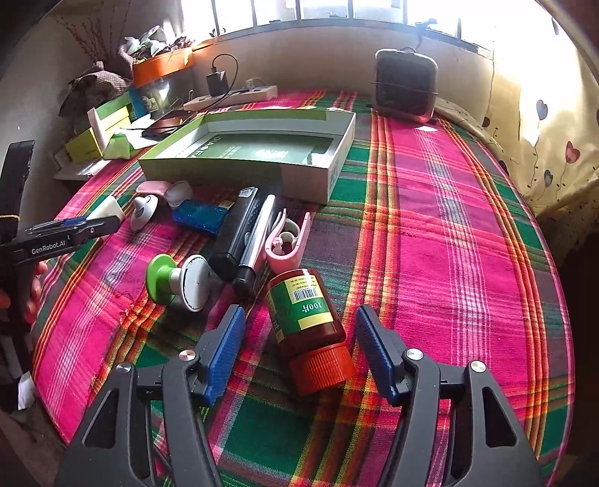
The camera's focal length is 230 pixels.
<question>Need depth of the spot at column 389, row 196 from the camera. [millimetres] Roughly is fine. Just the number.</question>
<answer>190</answer>
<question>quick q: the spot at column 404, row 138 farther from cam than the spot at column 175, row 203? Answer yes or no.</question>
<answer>Yes.</answer>
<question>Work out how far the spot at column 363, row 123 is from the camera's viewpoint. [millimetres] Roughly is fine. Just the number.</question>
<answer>313</answer>
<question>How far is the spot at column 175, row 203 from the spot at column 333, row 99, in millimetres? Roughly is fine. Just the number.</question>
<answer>418</answer>
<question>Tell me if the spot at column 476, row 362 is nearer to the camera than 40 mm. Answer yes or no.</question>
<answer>No.</answer>
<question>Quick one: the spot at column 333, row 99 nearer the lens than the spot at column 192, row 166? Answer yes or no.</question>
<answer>No.</answer>
